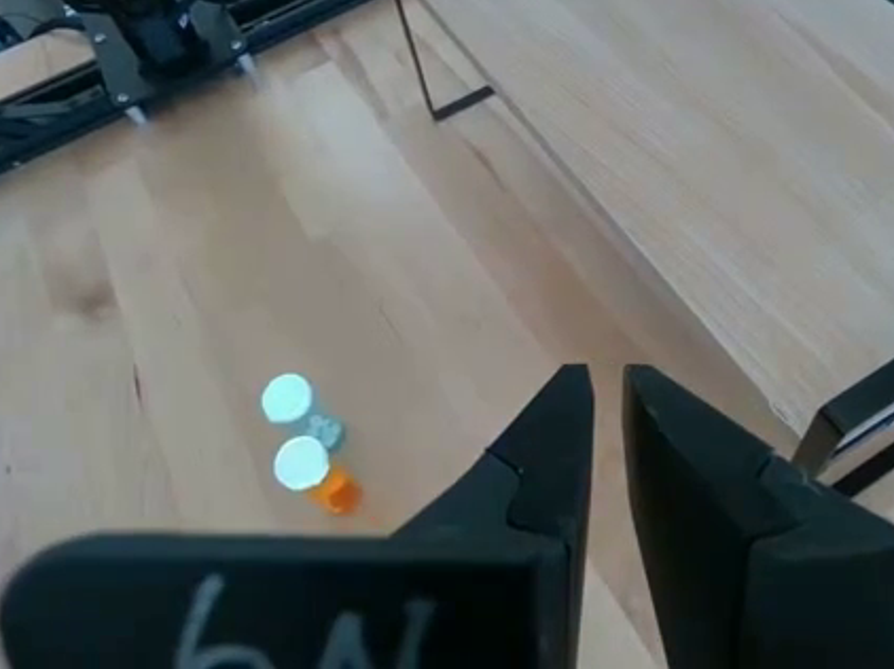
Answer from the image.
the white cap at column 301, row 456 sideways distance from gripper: 133 millimetres to the left.
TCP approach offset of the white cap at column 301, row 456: 199 millimetres.
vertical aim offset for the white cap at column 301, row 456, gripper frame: 150 millimetres down.
